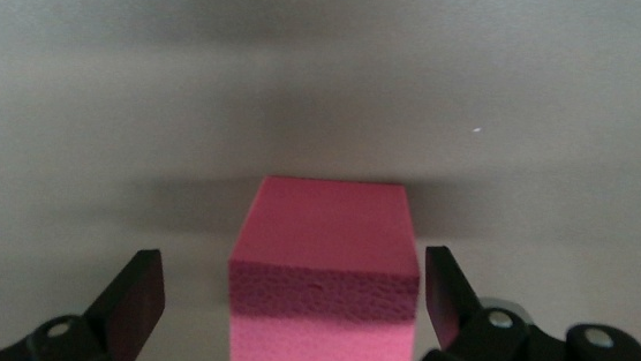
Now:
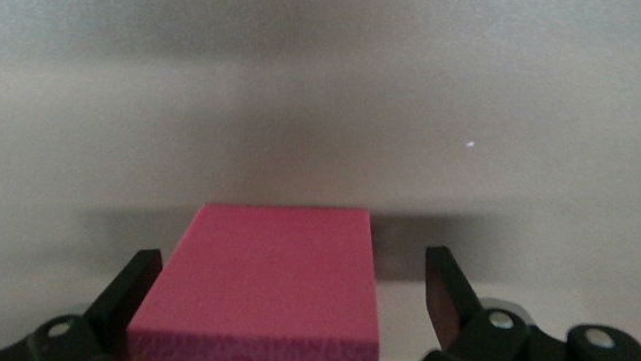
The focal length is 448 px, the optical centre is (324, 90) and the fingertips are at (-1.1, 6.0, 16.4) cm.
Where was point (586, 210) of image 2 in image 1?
[582, 181]
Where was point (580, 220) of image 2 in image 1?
[576, 190]
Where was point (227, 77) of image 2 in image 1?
[260, 65]
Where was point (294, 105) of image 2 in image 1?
[319, 88]
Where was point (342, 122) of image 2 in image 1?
[363, 104]
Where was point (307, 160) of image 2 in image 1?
[334, 136]
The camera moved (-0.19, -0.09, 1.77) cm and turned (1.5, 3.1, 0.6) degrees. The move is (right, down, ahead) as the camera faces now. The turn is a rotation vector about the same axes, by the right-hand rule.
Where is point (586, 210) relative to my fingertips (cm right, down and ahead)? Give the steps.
Match in image 1: (582, 181)
Lens distortion: small
With the camera's turn undone = (582, 181) rotated by (-1.5, -3.1, -0.6) degrees = (553, 188)
Shift in x = 553 − 586 = -33 px
Pixels from centre = 553 − 324 = 229 px
Depth = (focal length × move right − pixels from centre × move ahead) / shift = (448 × (-0.19) − 229 × 1.77) / (-33) = (-85.12 − 405.33) / (-33) = -490.45 / (-33) = 14.9 cm
Right of the camera = (x − centre x) × depth / focal length = (586 − 324) × 14.9 / 448 = 8.7 cm
Down from the camera = (y − centre y) × depth / focal length = (210 − 90) × 14.9 / 448 = 4.0 cm
From the fingertips = (right, down, depth) − fingertips = (8.7, 4.0, 14.9) − (-1.1, 6.0, 16.4) = (9.8, -2.0, -1.5) cm
If I closed now, would that point be between the fingertips? no
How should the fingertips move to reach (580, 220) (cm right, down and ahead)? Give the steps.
Match in image 1: (576, 190)
Lens distortion: small
With the camera's turn undone = (576, 190) rotated by (-1.5, -3.1, -0.6) degrees = (547, 197)
Shift in x = 547 − 580 = -33 px
Pixels from centre = 547 − 324 = 223 px
Depth = (focal length × move right − pixels from centre × move ahead) / shift = (448 × (-0.19) − 223 × 1.77) / (-33) = (-85.12 − 394.71) / (-33) = -479.83 / (-33) = 14.5 cm
Right of the camera = (x − centre x) × depth / focal length = (580 − 324) × 14.5 / 448 = 8.3 cm
Down from the camera = (y − centre y) × depth / focal length = (220 − 90) × 14.5 / 448 = 4.2 cm
From the fingertips = (right, down, depth) − fingertips = (8.3, 4.2, 14.5) − (-1.1, 6.0, 16.4) = (9.4, -1.8, -1.9) cm
If I closed now, would that point be between the fingertips? no
